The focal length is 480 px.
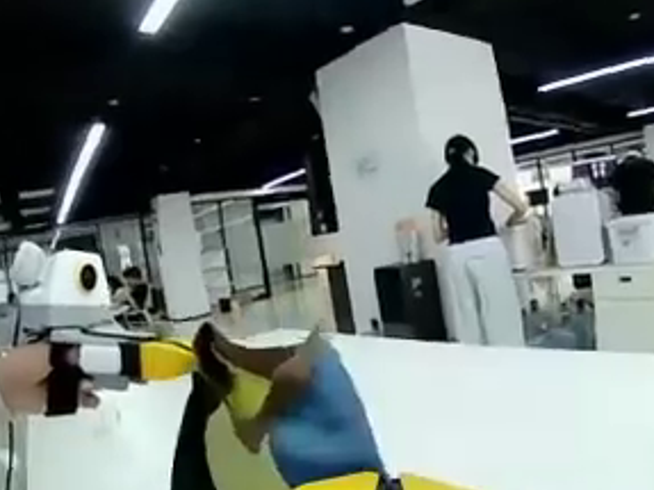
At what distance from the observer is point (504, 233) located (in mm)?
2608

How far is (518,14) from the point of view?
3.237 meters

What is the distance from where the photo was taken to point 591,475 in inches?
20.09

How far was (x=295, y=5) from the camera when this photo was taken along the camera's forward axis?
296.6 cm

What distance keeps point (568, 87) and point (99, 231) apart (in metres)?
5.849

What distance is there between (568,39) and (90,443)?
14.681 ft

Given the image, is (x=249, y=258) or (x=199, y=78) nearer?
(x=199, y=78)

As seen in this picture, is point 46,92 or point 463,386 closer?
point 463,386

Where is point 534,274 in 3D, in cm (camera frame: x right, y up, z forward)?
(112.2, -16.2, 243.8)

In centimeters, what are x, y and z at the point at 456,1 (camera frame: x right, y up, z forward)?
(89.2, 176.2, 304.4)

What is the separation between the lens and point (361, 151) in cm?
342.4

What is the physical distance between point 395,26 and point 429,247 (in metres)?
1.685

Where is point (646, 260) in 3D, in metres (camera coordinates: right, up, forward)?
(1.563, -0.078, 1.994)

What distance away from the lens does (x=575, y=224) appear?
2.275 metres

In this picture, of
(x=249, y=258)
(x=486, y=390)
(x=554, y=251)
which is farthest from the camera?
(x=249, y=258)

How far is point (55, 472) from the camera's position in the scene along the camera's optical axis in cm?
77.0

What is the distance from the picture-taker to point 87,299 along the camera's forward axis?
379mm

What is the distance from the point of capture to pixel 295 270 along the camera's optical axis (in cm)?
543.8

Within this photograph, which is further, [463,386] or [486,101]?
[486,101]

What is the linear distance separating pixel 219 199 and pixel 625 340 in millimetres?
4771

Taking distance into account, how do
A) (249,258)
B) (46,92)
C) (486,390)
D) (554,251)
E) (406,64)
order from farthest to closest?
(249,258), (46,92), (406,64), (554,251), (486,390)

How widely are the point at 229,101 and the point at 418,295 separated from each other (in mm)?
2724

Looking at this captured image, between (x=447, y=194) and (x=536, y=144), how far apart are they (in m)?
2.935
